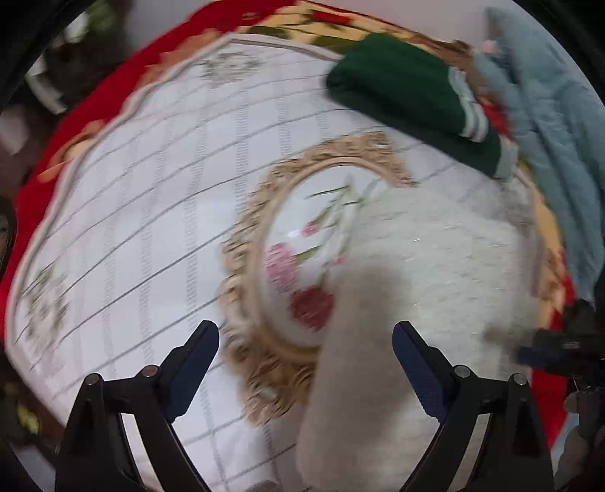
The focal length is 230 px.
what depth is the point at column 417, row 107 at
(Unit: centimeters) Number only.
29.5

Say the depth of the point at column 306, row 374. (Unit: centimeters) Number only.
22.2

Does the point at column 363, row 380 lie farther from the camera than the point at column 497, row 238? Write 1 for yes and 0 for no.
0

